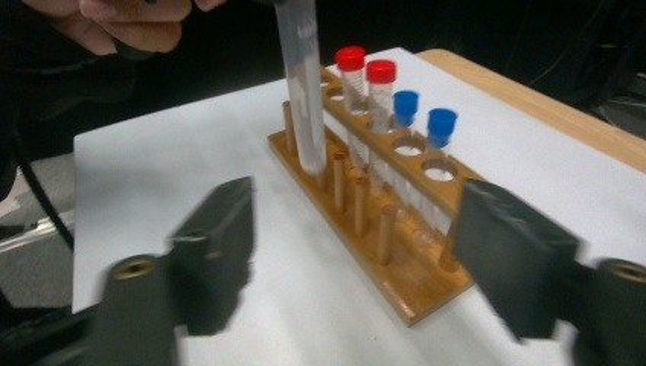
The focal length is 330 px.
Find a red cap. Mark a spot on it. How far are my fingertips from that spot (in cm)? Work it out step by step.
Where the fingertips would meet: pixel (348, 201), depth ≈ 11.2 cm
Red cap: pixel (351, 55), depth ≈ 23.6 cm
Forward = object depth - fingertip depth = 23.6 - 11.2 = 12.4 cm
Right of the fingertips ≈ 1.2 cm
Down from the fingertips ≈ -9.7 cm
Total distance = √(forward² + right² + down²) = √(12.4² + 1.2² + (-9.7)²) = 15.8 cm
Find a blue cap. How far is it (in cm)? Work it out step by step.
Location: (442, 118)
Opposite edges: (442, 109), (442, 147)
Size in the image = 147 - 109 = 38 px
Actual size ≈ 2.3 cm
Distance from the camera = focal length · actual size / size in the image = 330 · 2.3 / 38 = 20.0 cm
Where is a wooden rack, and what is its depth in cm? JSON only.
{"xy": [416, 272], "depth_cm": 23.8}
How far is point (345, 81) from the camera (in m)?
0.249
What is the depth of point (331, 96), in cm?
29.7
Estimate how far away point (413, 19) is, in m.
1.389
